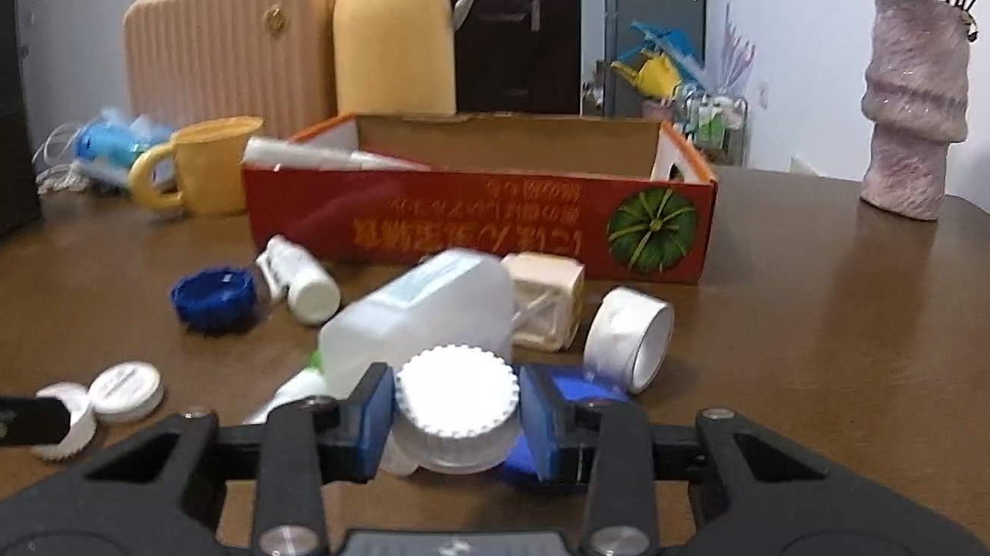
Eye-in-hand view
To slide the peach suitcase at (242, 40) to the nearest side edge of the photo, which way should it move, left or right?
1. left 2. right
1
A scanner reads this picture one horizontal line at a time, beginning with the top line. Which of the white plastic bottle at (456, 300) or the white ribbed cap at (456, 396) does it reach first?
1. the white ribbed cap 2. the white plastic bottle
2
Trimming the image upward from its lower edge, which of the white ribbed cap at (456, 396) or the white plastic bottle at (456, 300) is the first to be trimmed off?
1. the white ribbed cap 2. the white plastic bottle
1
